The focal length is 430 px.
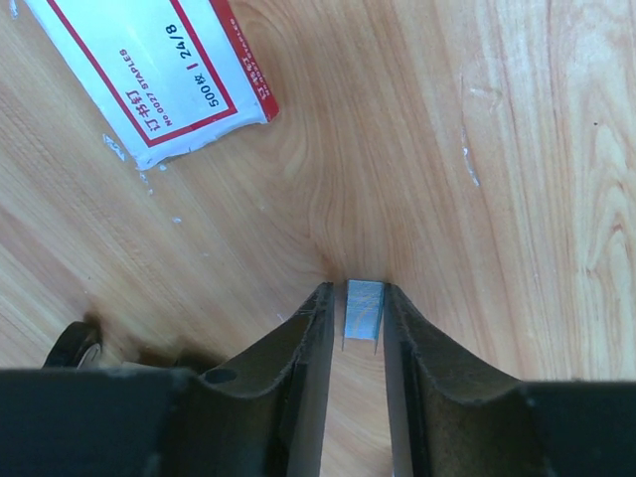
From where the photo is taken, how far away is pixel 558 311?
0.146 meters

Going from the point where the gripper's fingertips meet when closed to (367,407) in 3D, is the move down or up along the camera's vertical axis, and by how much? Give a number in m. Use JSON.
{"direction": "down", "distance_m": 0.056}

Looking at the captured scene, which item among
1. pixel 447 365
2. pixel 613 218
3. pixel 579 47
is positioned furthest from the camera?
pixel 613 218

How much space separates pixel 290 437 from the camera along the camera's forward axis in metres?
0.067

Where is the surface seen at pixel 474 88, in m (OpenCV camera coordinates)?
(0.041, -0.039, 0.108)

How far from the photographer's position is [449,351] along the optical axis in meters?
0.086

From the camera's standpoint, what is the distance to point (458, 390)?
0.062m

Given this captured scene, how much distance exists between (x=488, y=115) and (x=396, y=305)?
58 mm

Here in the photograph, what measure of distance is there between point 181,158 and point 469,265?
96 mm

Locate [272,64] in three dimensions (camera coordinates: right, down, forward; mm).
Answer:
(-11, -44, 111)

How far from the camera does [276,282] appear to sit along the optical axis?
0.152m

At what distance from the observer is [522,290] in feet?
0.467

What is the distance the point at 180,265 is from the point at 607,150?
0.138m

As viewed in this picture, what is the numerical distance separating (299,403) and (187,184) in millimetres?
83

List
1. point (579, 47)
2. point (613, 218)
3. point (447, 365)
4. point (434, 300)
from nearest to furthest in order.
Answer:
point (447, 365)
point (579, 47)
point (613, 218)
point (434, 300)

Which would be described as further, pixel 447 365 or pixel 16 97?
pixel 16 97

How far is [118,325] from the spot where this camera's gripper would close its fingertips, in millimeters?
95

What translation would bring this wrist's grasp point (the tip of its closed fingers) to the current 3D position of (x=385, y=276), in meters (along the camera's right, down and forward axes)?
(0.009, -0.006, -0.003)

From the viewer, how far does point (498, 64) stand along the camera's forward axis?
0.340ft

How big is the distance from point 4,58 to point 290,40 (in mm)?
75

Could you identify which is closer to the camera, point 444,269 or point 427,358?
point 427,358

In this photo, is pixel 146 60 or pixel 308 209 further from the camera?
pixel 308 209

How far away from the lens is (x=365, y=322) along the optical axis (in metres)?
0.154

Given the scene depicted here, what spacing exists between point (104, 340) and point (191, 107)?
0.115m

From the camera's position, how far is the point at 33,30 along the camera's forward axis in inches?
4.50

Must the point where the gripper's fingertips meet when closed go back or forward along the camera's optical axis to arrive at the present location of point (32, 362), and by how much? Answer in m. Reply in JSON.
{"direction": "forward", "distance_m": 0.044}

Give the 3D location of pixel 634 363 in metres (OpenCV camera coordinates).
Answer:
(0.125, 0.049, 0.156)
